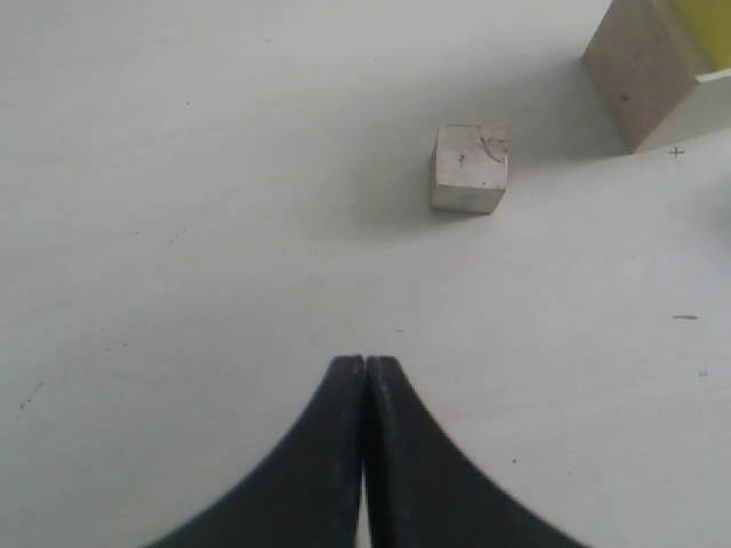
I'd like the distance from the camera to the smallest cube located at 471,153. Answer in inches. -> 12.6
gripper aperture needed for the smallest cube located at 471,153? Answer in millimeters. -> 42
